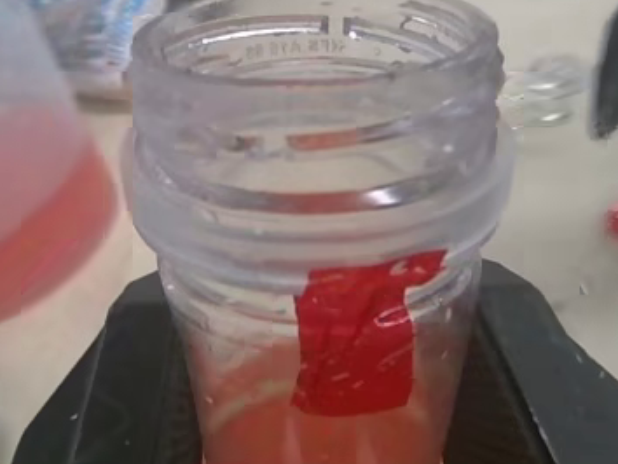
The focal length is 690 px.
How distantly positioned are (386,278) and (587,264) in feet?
0.933

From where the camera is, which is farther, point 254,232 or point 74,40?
point 74,40

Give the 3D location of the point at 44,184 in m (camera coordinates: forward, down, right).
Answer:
(0.361, -0.026, -0.144)

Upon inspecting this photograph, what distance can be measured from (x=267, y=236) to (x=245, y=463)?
1.09 inches

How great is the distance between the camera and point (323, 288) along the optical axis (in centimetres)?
5.9

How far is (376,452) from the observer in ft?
0.225

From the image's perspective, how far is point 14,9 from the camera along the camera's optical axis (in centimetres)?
34.3

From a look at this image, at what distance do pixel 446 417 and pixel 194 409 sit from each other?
0.085 feet

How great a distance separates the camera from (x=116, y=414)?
0.196ft

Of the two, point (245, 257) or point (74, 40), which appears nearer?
point (245, 257)

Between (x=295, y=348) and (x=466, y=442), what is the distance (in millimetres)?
22

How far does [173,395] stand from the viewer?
0.064 m

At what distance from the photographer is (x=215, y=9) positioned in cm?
7.7

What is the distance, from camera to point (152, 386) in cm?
6.2

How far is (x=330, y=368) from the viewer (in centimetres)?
6.2

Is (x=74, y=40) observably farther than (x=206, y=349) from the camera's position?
Yes

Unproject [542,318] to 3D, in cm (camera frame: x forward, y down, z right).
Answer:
(7.0, 0.8, 2.3)

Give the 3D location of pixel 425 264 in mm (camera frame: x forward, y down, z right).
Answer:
(60, 3, 10)

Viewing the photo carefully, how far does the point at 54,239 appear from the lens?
0.372 meters

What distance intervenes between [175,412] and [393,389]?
20 mm

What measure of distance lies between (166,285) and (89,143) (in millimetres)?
351
